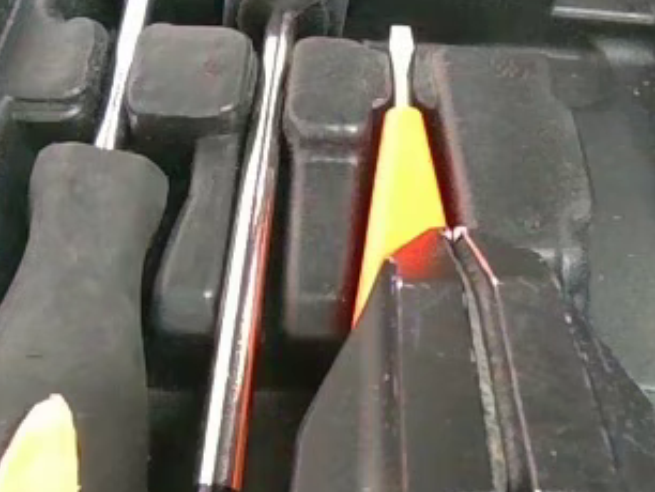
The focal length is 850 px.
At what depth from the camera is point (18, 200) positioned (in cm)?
11.3

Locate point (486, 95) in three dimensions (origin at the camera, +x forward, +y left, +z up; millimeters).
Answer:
(121, -23, 22)

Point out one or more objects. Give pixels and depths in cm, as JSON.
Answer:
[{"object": "small all-orange screwdriver", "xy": [397, 204], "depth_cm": 10.9}]

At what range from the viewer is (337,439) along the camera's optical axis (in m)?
0.064

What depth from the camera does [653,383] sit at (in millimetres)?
118

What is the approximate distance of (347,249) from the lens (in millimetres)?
109

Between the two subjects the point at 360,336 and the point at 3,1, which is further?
the point at 3,1

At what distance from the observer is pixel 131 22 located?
131mm

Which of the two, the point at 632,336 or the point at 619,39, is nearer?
the point at 632,336

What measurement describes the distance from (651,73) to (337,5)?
2.38 inches

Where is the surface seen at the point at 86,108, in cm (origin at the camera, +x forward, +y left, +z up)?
(11.8, 3.3, 1.9)

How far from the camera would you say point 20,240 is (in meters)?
0.112

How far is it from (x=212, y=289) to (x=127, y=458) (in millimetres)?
24

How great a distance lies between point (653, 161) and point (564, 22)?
32 mm

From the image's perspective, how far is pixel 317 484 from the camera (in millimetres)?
61

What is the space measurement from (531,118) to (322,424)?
6.7cm

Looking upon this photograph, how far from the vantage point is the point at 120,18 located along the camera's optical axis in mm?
133
